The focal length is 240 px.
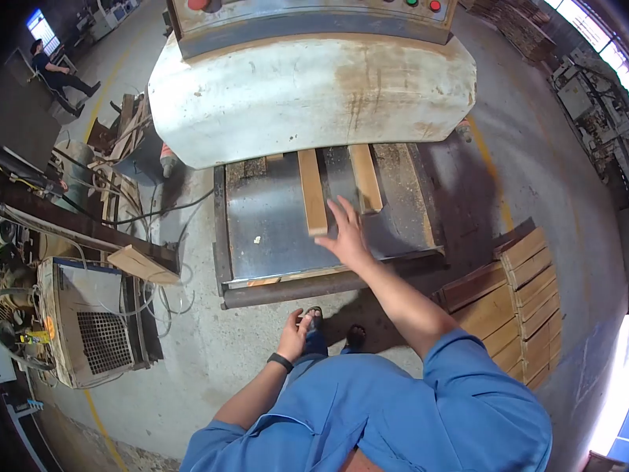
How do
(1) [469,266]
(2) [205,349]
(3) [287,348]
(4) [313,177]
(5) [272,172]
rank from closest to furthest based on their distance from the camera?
1. (3) [287,348]
2. (4) [313,177]
3. (5) [272,172]
4. (2) [205,349]
5. (1) [469,266]

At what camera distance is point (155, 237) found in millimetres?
1565

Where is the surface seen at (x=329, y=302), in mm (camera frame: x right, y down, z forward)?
(89, 402, 1432)

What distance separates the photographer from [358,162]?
0.69 meters

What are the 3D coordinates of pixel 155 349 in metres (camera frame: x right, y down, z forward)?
(-1.174, 0.799, 1.335)

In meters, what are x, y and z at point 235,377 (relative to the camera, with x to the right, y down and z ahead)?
(-0.533, 0.918, 1.334)

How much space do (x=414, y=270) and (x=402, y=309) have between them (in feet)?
1.75

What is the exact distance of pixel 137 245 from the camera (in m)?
1.01

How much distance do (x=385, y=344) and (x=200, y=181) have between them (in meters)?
1.70

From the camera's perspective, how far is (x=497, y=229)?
1608 millimetres

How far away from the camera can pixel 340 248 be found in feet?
1.68

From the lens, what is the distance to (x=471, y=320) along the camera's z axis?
3.596ft

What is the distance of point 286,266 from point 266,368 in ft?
0.95

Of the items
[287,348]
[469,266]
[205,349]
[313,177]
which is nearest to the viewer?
[287,348]

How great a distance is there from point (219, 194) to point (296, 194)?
24.1cm

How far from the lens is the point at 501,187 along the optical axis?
1.68m

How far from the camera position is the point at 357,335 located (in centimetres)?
134.2

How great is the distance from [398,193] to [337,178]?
197mm

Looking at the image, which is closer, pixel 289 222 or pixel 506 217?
pixel 289 222

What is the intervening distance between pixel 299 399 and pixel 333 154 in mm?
675

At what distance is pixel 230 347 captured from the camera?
140.5 centimetres

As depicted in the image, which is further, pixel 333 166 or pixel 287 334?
pixel 333 166

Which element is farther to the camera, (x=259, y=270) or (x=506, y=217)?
(x=506, y=217)
